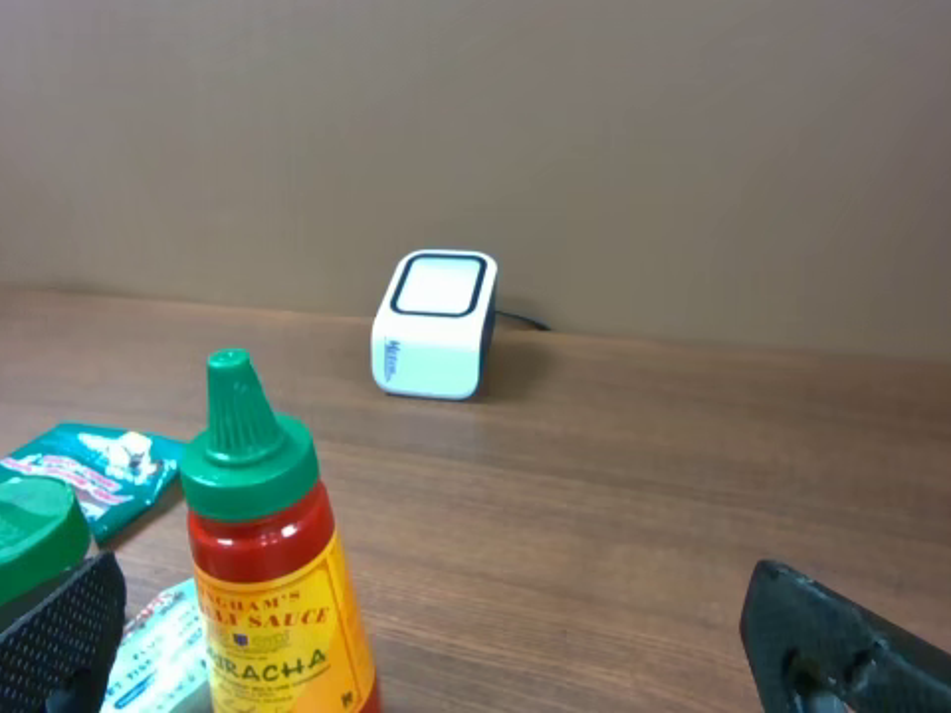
[request] Does `assert z(the scanner) >= z(the bottle near (266, 577))` pass, with z the distance along the camera's optical axis?
a) yes b) no
[reply] a
[request] In a depth image where larger numbers mean farther from the camera, which would have the larger value, the bottle near (266, 577) or the scanner?
a) the scanner b) the bottle
[reply] a
[request] In the picture, if the scanner slid a little to the left, would the sideways gap between the scanner and the bottle near (266, 577) widen?
a) yes b) no
[reply] b
[request] With y measured downward from the top of the image, whose center has the higher y number, the scanner or the bottle near (266, 577)?
a) the scanner b) the bottle
[reply] b
[request] With a horizontal ruler's zero at the left edge of the photo, which has the larger reading, the bottle near (266, 577) or the scanner?
a) the scanner b) the bottle
[reply] a
